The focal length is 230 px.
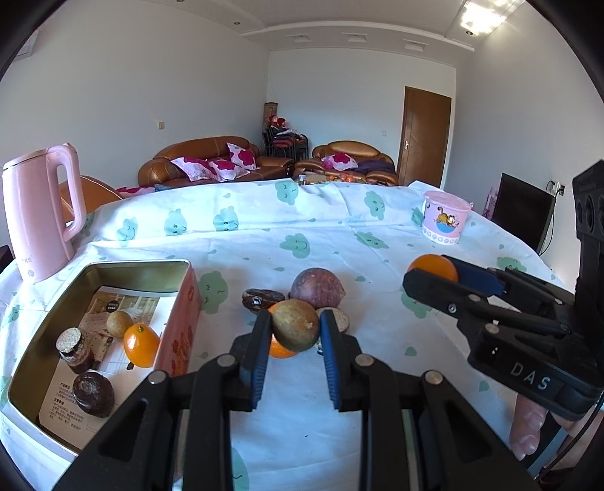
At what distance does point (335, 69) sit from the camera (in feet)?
10.241

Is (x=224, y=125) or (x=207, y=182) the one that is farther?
(x=224, y=125)

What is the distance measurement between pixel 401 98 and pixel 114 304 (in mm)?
4530

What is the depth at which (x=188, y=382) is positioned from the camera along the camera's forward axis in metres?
0.069

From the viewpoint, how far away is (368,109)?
333.0cm

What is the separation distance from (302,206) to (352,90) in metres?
4.185

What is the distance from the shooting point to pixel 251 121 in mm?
3530

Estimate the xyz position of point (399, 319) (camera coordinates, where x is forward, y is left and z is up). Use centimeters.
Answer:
(21.7, -10.9, -6.3)

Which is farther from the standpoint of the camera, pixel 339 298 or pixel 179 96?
pixel 179 96

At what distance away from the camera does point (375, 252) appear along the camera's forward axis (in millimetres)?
336

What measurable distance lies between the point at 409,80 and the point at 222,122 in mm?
3294

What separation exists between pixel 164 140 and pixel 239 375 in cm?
292.2

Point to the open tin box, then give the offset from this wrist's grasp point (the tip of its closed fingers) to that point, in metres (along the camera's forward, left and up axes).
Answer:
(177, 298), offset (0.033, 0.092, 0.003)

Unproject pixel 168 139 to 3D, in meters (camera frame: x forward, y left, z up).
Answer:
(2.173, 1.507, 1.416)

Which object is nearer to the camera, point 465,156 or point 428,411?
point 428,411

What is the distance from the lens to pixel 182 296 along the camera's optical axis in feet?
0.567

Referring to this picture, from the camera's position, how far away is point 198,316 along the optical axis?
0.210 m

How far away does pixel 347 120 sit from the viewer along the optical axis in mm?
3544

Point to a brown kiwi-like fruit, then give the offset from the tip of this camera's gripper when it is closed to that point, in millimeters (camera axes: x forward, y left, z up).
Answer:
[296, 329], offset (-24, -1, 1)
